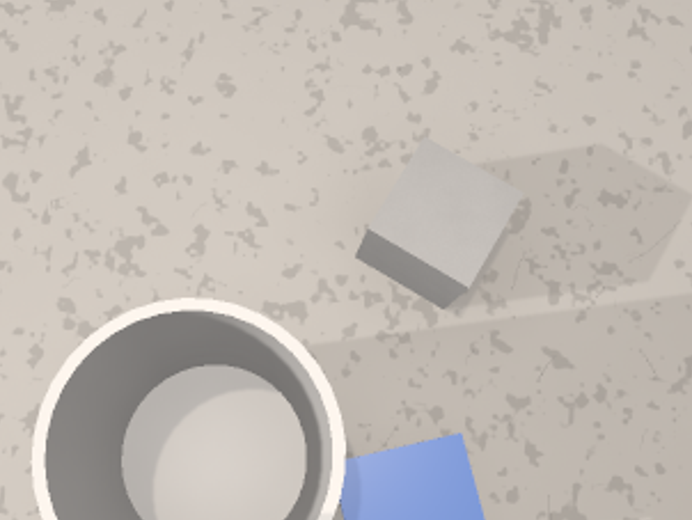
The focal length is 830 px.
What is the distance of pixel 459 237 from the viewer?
0.282 meters

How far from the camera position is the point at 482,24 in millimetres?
347

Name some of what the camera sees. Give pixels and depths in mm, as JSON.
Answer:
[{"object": "cube", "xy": [438, 223], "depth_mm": 283}, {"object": "tile", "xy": [413, 516], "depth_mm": 294}, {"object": "mug", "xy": [182, 470], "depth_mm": 288}]

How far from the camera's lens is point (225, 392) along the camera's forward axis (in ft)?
0.970

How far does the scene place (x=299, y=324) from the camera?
309mm

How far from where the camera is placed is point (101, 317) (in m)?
0.302

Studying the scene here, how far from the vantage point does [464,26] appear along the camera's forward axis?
346mm

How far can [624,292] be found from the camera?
0.325 meters
